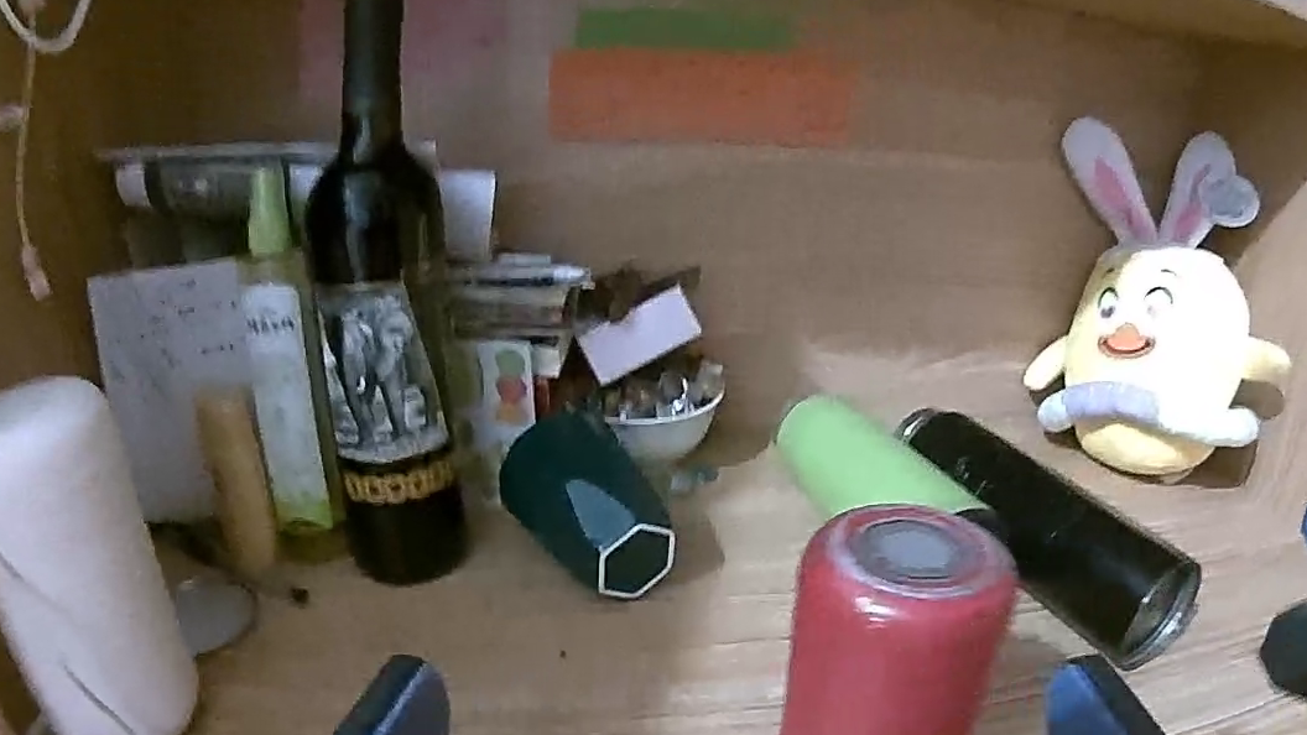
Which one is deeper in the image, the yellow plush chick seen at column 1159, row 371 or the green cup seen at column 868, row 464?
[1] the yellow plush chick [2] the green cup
1
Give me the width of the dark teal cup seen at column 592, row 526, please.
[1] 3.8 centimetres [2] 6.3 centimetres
2
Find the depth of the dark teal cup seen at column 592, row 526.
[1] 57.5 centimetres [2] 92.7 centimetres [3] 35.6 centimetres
3
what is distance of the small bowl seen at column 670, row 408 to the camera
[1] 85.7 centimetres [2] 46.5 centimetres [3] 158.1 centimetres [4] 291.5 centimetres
2
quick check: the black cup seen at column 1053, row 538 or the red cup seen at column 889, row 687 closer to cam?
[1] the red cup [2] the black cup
1
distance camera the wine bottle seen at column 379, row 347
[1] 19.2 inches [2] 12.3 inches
2
